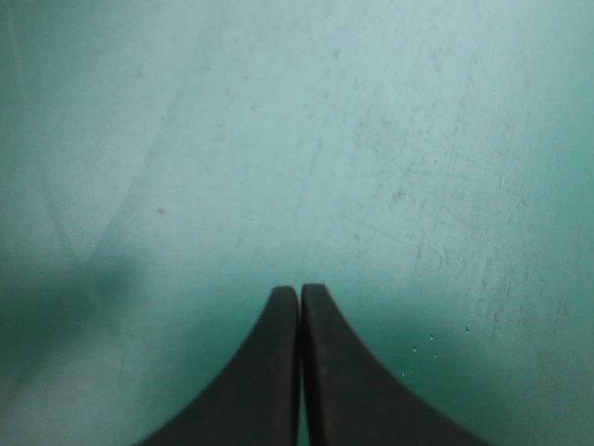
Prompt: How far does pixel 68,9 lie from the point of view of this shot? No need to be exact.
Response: 17 centimeters

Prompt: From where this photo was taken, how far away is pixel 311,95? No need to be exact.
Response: 23 centimeters

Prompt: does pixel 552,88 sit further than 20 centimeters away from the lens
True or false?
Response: true

